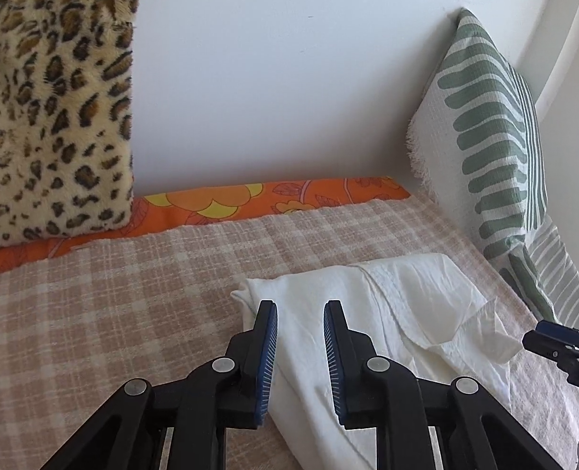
<question>is the point at [314, 338] behind the point at [486, 25] depth-wise
Yes or no?</question>
<answer>no</answer>
<question>farther from camera: the point at [420, 101] or the point at [179, 299]?</question>
<answer>point at [420, 101]</answer>
<question>Taking 5 inches as the threshold, is the point at [428, 326] beyond it from the camera? Yes or no?</question>
<answer>yes</answer>
<question>Quick one: the point at [440, 201] nearer the lens than the point at [388, 274]? Yes or no?</question>
<answer>no</answer>
<question>What's the distance between the point at [388, 274] and the point at [179, 299]? Measure in inches.</question>
<answer>7.3</answer>
